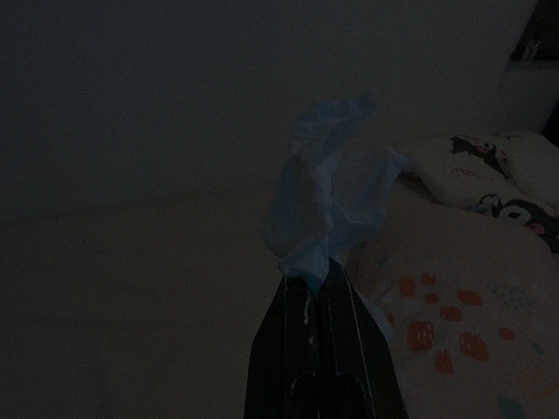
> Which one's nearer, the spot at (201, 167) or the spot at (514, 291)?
Looks like the spot at (514, 291).
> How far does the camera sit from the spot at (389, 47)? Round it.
Maybe 0.94 m.
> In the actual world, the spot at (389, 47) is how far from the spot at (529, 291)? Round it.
They're about 0.70 m apart.
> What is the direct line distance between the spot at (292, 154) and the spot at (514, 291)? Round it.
I'd say 0.52 m.
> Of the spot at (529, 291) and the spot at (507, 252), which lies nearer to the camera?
Going with the spot at (529, 291).
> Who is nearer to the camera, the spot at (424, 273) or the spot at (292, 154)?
Closer: the spot at (292, 154)
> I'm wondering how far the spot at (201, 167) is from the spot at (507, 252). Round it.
Looks like 0.65 m.
